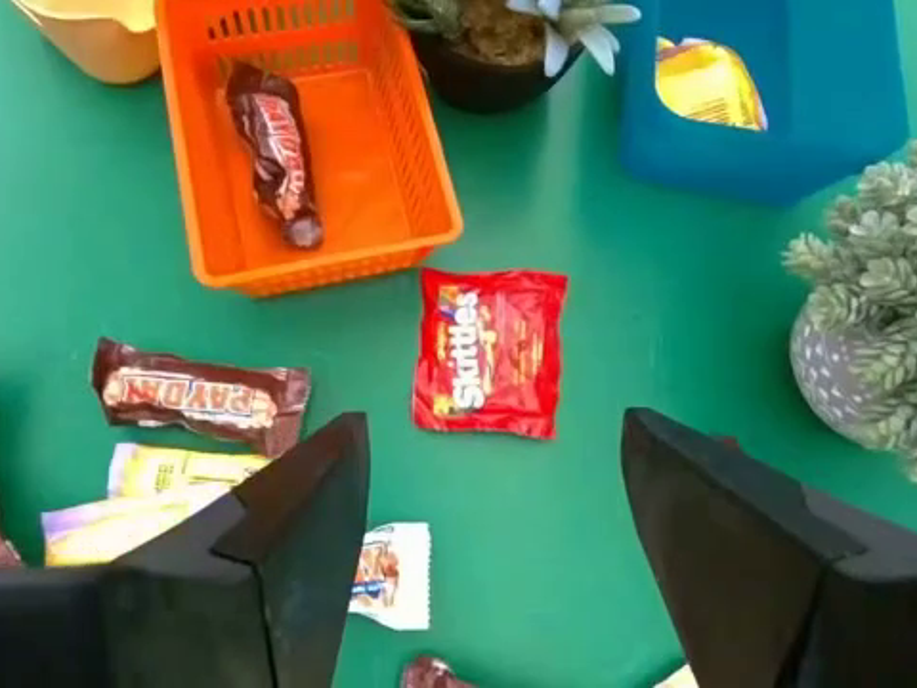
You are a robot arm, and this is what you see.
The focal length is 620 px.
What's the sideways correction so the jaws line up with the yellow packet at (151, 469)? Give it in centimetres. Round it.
Taken left-right from the claw, the yellow packet at (151, 469) is located 13 cm to the left.
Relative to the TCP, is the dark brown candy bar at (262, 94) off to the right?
No.
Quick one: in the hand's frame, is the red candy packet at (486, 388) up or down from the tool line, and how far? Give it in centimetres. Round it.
For the arm to point straight at the red candy packet at (486, 388), its up/down shift in the tool frame is 7 cm down.
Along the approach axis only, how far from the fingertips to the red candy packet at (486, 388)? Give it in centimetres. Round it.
The remaining forward travel before the fingers are even with the red candy packet at (486, 388) is 17 cm.
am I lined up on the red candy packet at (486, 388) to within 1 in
No.
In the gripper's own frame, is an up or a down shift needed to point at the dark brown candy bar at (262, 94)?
In gripper coordinates, pointing straight at the dark brown candy bar at (262, 94) requires the gripper to move up.
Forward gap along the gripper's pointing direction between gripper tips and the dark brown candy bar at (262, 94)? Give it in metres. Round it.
In the gripper's forward direction, the gap from the tips to the dark brown candy bar at (262, 94) measures 0.23 m.
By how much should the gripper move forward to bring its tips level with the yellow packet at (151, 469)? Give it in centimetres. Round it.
Only counting the approach direction, the yellow packet at (151, 469) is forward of the fingertip plane by 14 cm.
